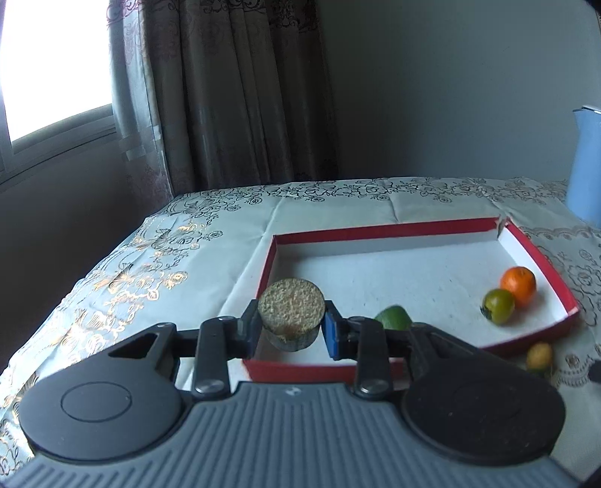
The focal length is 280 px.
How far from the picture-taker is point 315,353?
22.1 cm

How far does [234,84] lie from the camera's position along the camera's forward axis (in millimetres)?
723

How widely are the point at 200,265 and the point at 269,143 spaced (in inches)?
25.24

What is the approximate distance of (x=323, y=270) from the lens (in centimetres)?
32.0

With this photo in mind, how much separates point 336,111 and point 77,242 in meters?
1.138

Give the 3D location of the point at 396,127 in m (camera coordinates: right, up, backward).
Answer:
(0.436, 0.469, -1.054)

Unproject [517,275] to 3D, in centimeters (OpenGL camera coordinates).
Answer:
(22.2, -3.7, -20.9)

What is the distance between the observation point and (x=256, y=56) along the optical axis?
29.46 inches

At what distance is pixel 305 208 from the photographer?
0.475 meters

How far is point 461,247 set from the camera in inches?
12.42

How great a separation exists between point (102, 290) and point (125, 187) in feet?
1.588

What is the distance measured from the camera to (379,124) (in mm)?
1091

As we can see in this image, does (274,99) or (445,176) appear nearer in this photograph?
(274,99)

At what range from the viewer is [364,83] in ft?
3.401

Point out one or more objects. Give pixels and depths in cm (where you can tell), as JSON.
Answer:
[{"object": "plain grey wall", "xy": [451, 94], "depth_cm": 85.5}, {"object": "red tray", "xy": [319, 370], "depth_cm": 17.6}, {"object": "bright window", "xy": [49, 71]}]

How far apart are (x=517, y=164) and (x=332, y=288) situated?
106.5 centimetres

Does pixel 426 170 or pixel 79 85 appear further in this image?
pixel 426 170

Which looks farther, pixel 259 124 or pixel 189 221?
pixel 259 124
